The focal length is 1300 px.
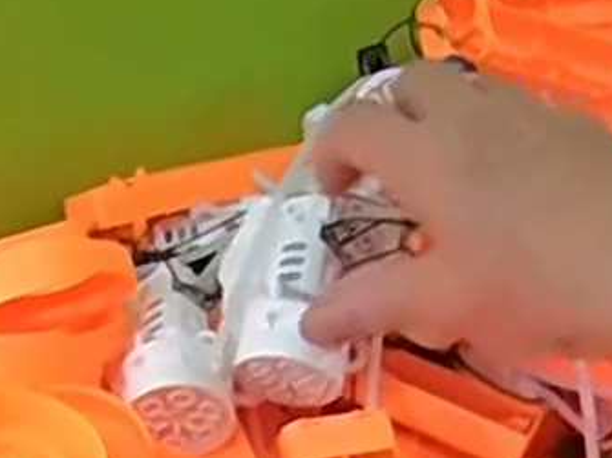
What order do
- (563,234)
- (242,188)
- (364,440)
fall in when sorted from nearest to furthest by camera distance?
(563,234) → (364,440) → (242,188)

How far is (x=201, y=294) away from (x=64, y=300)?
5.1cm

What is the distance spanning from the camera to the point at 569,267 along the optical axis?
328 mm

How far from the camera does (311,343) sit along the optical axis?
0.393m

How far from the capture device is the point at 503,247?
13.13 inches

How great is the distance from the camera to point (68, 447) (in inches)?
13.34

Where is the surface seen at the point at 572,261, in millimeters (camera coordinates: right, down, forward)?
(65, 8, 328)

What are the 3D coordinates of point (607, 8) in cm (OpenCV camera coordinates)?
(12.1, -8.9, 53.6)

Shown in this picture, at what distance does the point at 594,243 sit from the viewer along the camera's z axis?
0.329 meters

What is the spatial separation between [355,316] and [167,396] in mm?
61

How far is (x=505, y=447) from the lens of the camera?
41.6 centimetres

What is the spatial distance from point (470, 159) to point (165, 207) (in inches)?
6.44

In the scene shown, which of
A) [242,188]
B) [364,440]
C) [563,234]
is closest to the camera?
[563,234]

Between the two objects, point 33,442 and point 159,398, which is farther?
point 159,398

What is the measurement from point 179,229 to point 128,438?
152 mm

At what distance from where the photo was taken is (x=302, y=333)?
0.392 meters

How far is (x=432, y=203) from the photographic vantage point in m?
0.354

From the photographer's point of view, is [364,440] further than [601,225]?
Yes

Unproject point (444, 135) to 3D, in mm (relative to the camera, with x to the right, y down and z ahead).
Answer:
(37, -25, 357)

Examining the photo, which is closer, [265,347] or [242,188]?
[265,347]

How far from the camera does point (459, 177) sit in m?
0.347

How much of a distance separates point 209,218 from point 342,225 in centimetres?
6.7

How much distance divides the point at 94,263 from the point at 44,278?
0.016m
